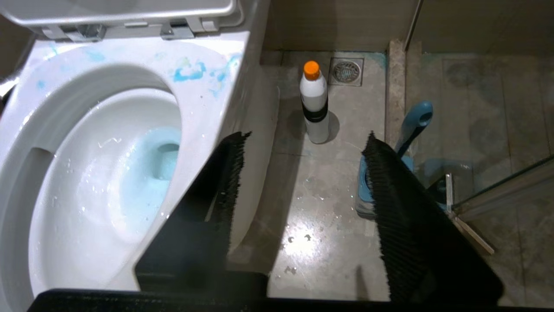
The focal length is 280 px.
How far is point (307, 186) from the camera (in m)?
0.78
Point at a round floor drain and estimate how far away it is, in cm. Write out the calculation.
Pixel: (345, 69)
Edges: (333, 72), (359, 72)
Size in the image = 359 - 333 = 26 px
True size ~ 8.4 cm
Depth = focal length * true size / size in the image = 280 * 8.4 / 26 = 90.5 cm
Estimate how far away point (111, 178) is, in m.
0.54
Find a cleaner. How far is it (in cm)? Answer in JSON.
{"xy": [312, 81], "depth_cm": 57.4}
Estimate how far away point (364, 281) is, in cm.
66.4
